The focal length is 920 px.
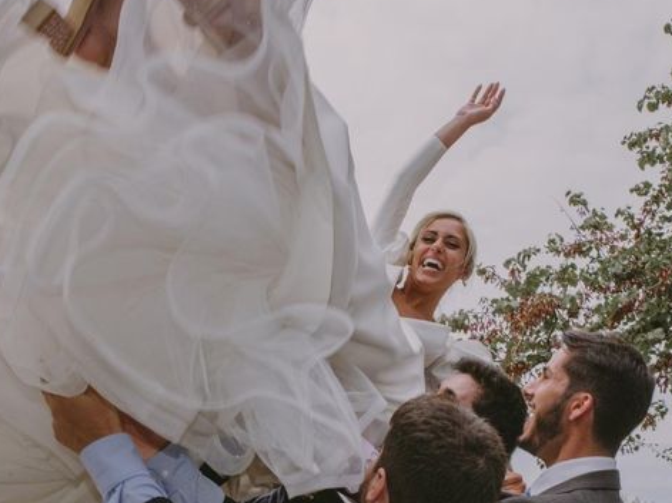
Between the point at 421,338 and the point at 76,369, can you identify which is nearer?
the point at 76,369

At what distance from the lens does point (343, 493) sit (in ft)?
6.61

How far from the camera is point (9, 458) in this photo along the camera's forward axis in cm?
162

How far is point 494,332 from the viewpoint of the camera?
10.2 meters

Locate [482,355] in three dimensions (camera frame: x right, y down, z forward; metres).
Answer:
(0.51, 0.36, 3.24)

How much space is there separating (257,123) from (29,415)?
65cm

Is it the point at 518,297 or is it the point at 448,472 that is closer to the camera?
the point at 448,472

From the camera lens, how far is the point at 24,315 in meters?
1.50

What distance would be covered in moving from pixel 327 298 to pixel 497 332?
865 cm

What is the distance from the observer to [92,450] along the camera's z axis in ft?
5.11

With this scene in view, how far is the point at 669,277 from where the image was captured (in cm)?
910

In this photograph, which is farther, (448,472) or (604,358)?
(604,358)

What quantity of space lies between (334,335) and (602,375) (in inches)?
54.1

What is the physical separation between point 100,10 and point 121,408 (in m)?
0.68

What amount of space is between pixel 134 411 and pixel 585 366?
1.69 metres

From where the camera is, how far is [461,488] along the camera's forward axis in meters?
1.67

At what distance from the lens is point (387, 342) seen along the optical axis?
1.94 metres

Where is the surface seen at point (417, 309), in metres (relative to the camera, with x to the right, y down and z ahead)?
(0.30, 0.22, 3.43)

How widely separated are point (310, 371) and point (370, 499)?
29 cm

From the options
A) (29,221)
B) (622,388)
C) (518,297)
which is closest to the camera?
(29,221)

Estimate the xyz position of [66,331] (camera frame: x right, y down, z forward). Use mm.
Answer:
(-442, 131, 1499)

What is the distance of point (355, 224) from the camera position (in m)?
1.77

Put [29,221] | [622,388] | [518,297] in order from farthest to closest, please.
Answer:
[518,297] → [622,388] → [29,221]
